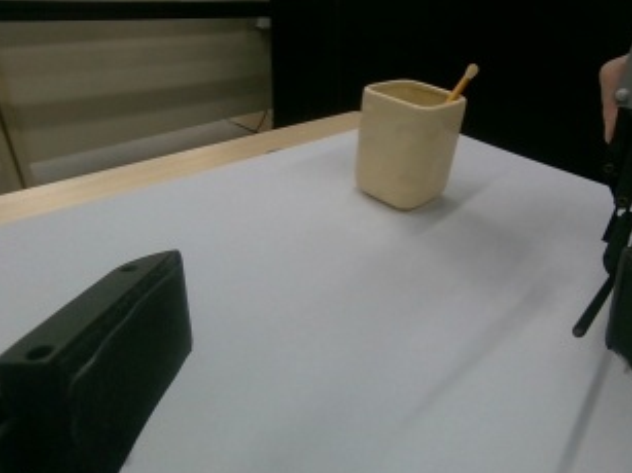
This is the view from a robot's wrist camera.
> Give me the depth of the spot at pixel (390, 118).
409 mm
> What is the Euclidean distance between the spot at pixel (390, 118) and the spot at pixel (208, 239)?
196 mm
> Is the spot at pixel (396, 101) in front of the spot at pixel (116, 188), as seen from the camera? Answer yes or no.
yes
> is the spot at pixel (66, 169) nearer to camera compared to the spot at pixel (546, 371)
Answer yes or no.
no
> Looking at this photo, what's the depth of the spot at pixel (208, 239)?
389 mm
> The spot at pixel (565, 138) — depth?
838 mm
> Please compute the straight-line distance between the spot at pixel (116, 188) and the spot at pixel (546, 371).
447 mm
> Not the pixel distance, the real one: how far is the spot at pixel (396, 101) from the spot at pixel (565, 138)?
611 mm
